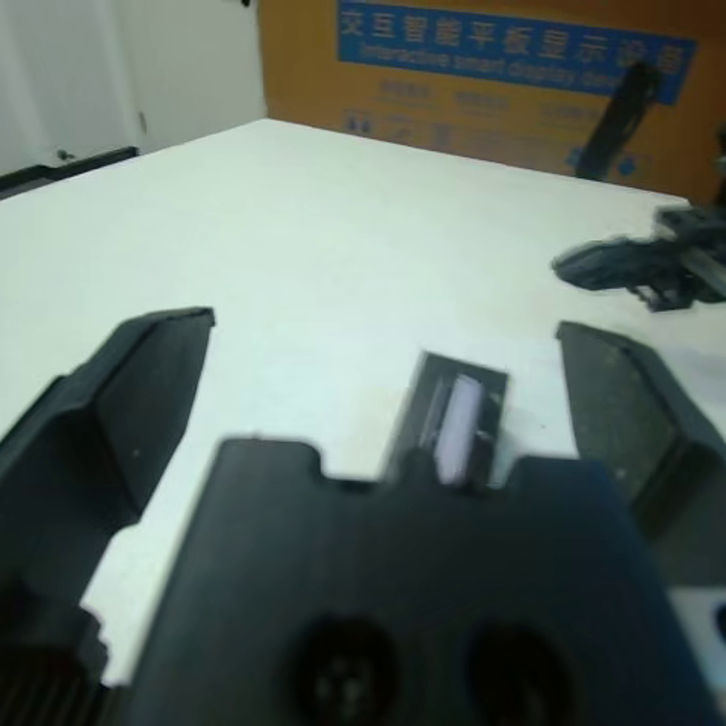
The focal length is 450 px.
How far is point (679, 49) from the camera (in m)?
1.504
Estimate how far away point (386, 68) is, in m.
1.593
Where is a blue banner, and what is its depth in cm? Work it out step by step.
Location: (513, 59)
Opposite edges: (338, 27), (687, 72)
Size in the image = sqrt((687 - 338)^2 + (72 - 27)^2) = 352 px
Actual size: about 123.0 cm
Distance from the camera = focal length * actual size / size in the image = 450 * 123.0 / 352 = 157.2 cm
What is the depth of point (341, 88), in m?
1.640
